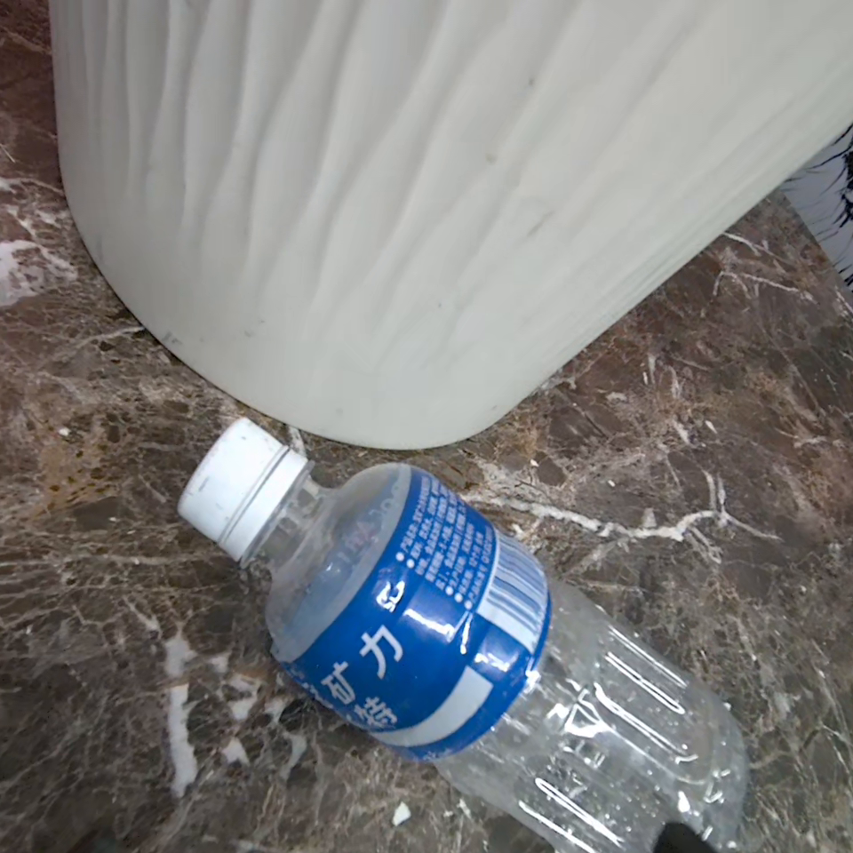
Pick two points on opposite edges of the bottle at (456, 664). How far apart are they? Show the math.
Real size ≈ 5.6 cm
Edges: (393, 747), (537, 562)
Apparent size = √((537 - 393)² + (747 - 562)²) = 234 px
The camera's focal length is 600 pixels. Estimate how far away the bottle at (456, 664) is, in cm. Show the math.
Distance from the camera = focal length · real size / apparent size = 600 · 5.6 / 234 = 14.4 cm
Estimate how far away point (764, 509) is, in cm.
33.6
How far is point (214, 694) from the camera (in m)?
0.166
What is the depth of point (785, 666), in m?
0.284
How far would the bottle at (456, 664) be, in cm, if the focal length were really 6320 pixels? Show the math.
Distance from the camera = focal length · real size / apparent size = 6320 · 5.6 / 234 = 151.2 cm
